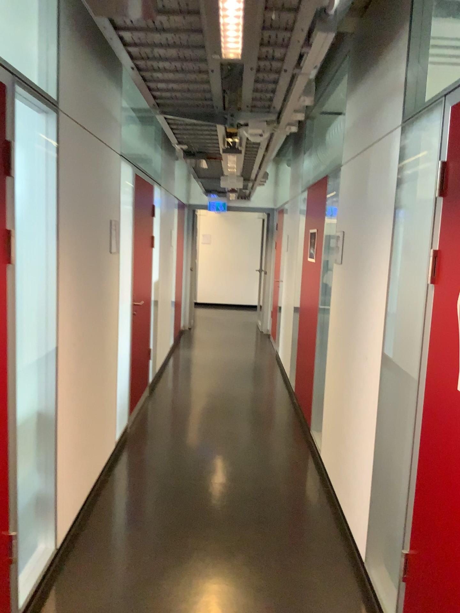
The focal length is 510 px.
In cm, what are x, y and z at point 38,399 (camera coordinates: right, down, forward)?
(-87, 45, 231)

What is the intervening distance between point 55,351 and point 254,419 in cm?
260

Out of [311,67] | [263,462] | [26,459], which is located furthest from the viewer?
[263,462]

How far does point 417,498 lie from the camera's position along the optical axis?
1.79 m

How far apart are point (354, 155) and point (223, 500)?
2271mm

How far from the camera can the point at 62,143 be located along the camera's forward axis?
2365mm

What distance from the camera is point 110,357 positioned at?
3424 millimetres

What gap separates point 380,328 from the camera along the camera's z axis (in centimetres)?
238

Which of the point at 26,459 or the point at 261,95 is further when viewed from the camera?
the point at 261,95

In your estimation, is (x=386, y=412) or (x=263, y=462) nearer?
(x=386, y=412)

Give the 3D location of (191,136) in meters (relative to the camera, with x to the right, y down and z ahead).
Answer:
(-0.27, -1.18, 3.68)

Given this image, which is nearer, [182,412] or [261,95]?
[261,95]

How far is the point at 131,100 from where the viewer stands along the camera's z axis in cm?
351

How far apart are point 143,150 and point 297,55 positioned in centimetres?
218

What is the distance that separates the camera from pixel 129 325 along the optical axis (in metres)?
4.11

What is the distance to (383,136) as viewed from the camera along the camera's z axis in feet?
8.05

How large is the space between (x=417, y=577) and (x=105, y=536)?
168 centimetres

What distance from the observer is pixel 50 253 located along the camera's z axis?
229 centimetres

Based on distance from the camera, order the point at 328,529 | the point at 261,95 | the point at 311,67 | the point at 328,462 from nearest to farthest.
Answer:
the point at 311,67 < the point at 261,95 < the point at 328,529 < the point at 328,462

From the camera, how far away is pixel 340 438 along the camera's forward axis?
3074mm

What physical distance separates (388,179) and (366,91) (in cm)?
88

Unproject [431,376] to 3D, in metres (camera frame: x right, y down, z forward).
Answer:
(0.70, 0.26, 1.75)

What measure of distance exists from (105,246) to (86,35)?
116cm
